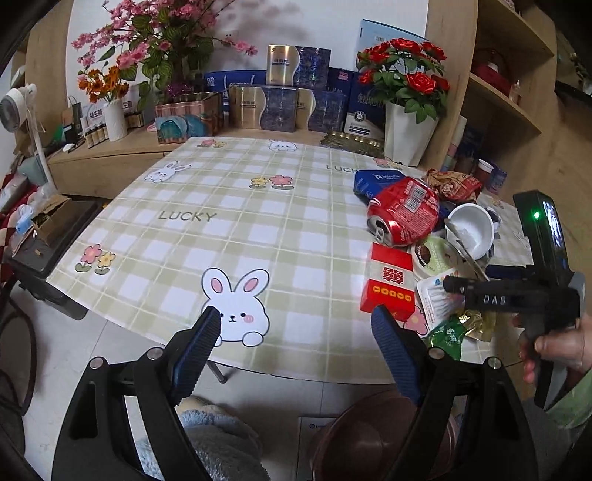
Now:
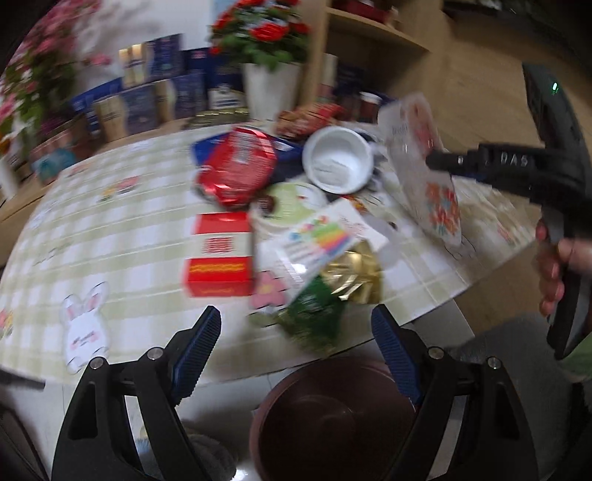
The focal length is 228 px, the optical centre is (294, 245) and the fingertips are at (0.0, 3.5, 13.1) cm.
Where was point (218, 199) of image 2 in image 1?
[388, 234]
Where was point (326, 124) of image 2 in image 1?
[468, 196]
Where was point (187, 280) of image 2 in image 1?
[365, 296]
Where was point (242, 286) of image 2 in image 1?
[406, 313]
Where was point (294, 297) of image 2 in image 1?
[431, 330]
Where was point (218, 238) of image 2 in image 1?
[392, 269]
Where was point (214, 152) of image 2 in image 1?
[385, 191]
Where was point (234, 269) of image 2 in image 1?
[403, 299]
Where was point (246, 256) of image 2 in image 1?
[412, 291]
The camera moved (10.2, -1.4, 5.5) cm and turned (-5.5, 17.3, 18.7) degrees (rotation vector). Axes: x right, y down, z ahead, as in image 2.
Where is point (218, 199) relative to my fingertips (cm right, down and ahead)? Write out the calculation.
Same point in image 1: (388, 234)
Lens distortion: too large to triangulate
Depth by eye ~ 22.7 cm
Right of the camera ~ -8.0 cm
Down from the camera ~ -4.9 cm
From the fingertips = (right, down, depth) - fingertips = (-8.0, -4.9, 22.7) - (0.0, 3.5, 13.1) = (-8.0, -8.4, 9.6) cm
Between the fingers? no
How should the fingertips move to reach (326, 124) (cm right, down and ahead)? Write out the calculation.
Same point in image 1: (468, 196)
Lens distortion: too large to triangulate
Depth by eye ~ 29.1 cm
Right of the camera ~ 4.5 cm
Down from the camera ~ -17.4 cm
From the fingertips = (right, down, depth) - fingertips = (4.5, -17.4, 29.1) - (0.0, 3.5, 13.1) = (4.5, -20.9, 16.0) cm
Between the fingers? no
